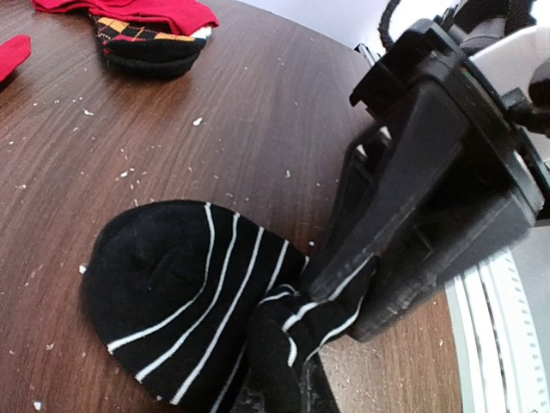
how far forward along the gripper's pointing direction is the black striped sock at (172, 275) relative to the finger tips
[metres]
0.018 m

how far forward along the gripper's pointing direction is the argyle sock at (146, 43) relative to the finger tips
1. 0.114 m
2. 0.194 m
1.

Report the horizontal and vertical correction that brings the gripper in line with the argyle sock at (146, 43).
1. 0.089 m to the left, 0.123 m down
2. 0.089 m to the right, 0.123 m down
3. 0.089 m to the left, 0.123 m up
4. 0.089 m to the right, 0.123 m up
3.

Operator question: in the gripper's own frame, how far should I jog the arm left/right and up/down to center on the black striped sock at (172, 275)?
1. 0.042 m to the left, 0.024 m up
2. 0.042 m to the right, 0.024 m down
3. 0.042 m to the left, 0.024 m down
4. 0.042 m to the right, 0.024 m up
1.

